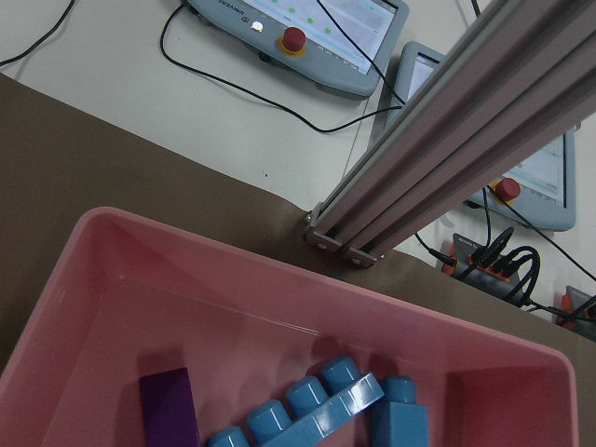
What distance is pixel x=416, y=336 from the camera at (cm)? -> Approx. 30.8 cm
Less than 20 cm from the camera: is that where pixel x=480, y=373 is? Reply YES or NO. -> NO
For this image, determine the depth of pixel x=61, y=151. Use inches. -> Approx. 13.6 in
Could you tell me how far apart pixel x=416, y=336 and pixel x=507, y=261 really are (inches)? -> Approx. 10.4 in
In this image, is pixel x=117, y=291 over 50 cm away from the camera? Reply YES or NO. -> NO
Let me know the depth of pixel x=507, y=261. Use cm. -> Approx. 51.2 cm
